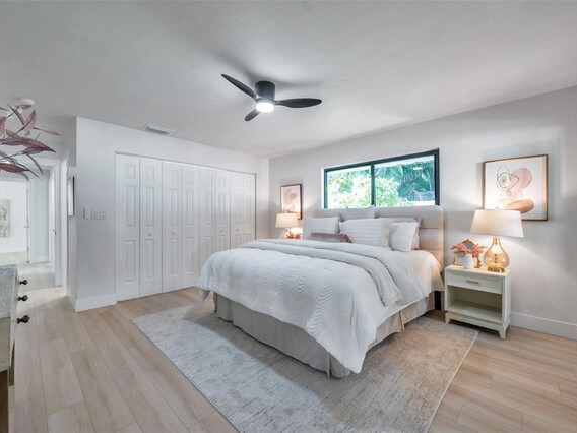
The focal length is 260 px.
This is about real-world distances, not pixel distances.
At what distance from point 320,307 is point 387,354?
0.91 meters

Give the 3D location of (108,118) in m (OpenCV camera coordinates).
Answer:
(-2.28, -1.24, 3.34)

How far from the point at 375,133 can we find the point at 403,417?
11.4ft

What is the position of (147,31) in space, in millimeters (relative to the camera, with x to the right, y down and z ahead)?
(-957, -1262, 1790)

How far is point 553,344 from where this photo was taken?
7.79ft

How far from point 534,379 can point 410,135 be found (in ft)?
9.35

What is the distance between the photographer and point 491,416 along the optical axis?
1545mm

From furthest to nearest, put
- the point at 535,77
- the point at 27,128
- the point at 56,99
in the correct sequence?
the point at 56,99 → the point at 535,77 → the point at 27,128

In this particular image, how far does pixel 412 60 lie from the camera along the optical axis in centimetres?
209

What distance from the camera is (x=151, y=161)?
396 centimetres

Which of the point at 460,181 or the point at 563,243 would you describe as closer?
the point at 563,243

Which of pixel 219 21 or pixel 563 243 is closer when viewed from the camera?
pixel 219 21

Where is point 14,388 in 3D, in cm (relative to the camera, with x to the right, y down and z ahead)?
(-185, 117, 179)

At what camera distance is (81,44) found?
75.7 inches

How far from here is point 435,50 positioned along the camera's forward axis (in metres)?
1.96

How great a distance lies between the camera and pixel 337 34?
1.80 m

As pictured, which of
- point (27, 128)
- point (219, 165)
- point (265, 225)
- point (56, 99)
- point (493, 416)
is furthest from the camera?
point (265, 225)

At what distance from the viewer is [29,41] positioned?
6.20 ft

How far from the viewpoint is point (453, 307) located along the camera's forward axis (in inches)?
109

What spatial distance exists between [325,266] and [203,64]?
1939 millimetres

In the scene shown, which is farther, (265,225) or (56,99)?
(265,225)

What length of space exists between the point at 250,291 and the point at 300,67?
78.0 inches

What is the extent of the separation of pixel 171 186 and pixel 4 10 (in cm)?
265
